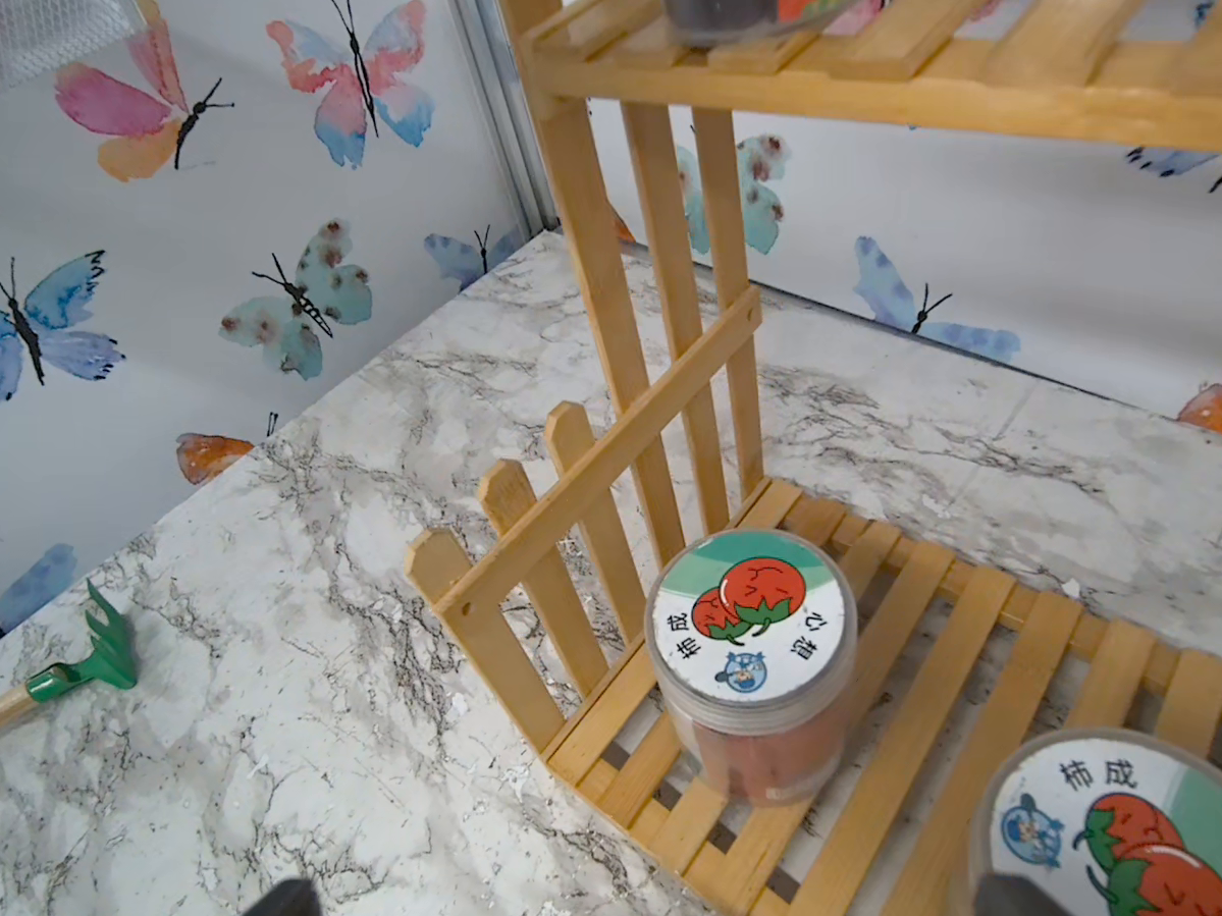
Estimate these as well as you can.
(1) Does a 1 in opening suffice to grasp the jar at pixel (x=753, y=611) across its width?
Solution: no
(2) depth from camera for the jar at pixel (x=753, y=611)
Use inches.
Solution: 10.6
(3) Measure the jar at pixel (x=753, y=611) for me, longest side. Use inches.
Solution: 4.3
